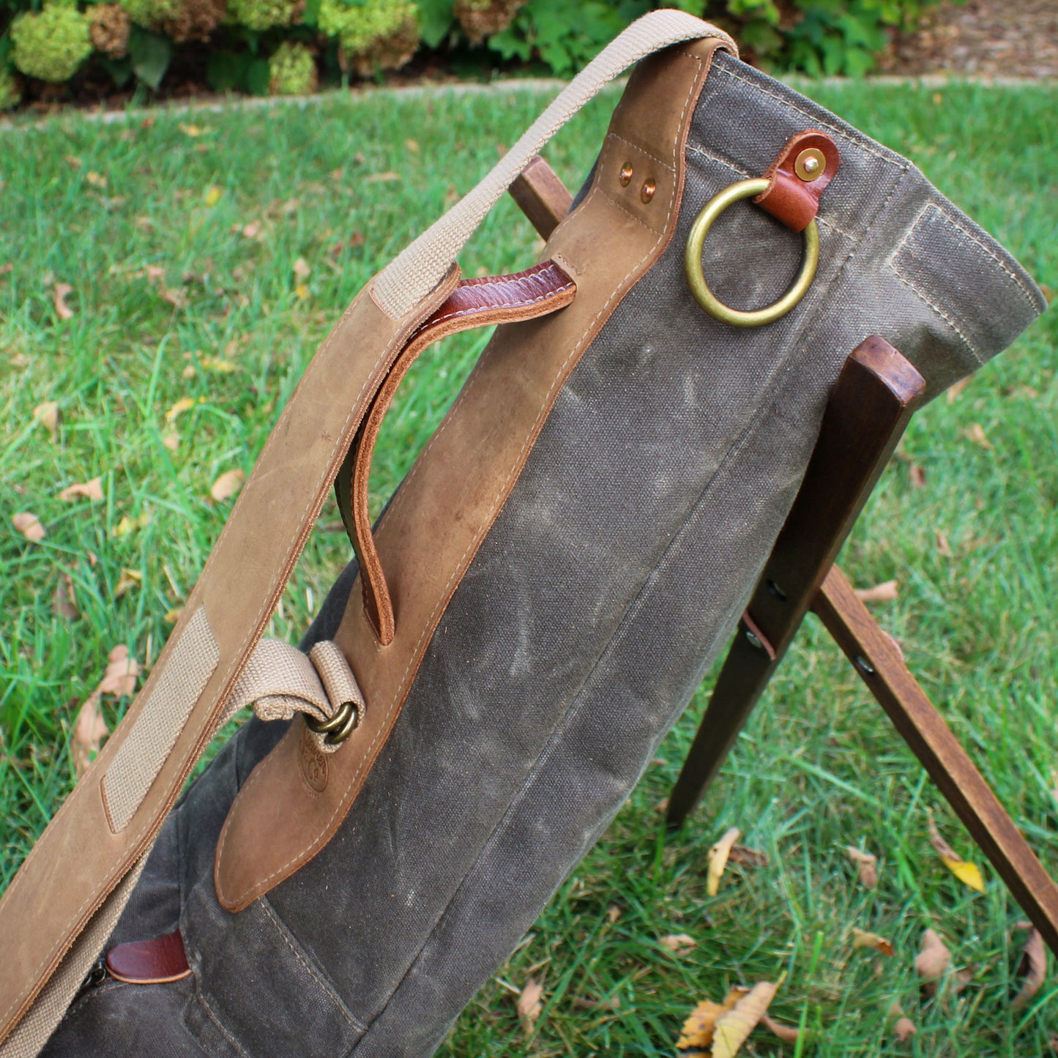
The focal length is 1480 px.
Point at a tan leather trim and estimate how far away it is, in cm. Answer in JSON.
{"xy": [474, 473], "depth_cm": 67.8}
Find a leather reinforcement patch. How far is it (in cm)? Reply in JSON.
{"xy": [159, 720], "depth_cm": 64.1}
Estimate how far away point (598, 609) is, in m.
0.676
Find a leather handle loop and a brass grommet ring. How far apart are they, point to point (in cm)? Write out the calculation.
Leather handle loop: pixel (442, 323), depth ~ 62.3 cm
Brass grommet ring: pixel (701, 280), depth ~ 63.7 cm
Gap in the image plane ~ 11.2 cm
Depth gap = 63.7 - 62.3 = 1.4 cm
Straight-line distance = sqrt(gap in the image plane**2 + depth gap**2) = sqrt(11.2**2 + 1.4**2) = 11.3 cm
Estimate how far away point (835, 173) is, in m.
0.630
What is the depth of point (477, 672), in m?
0.685
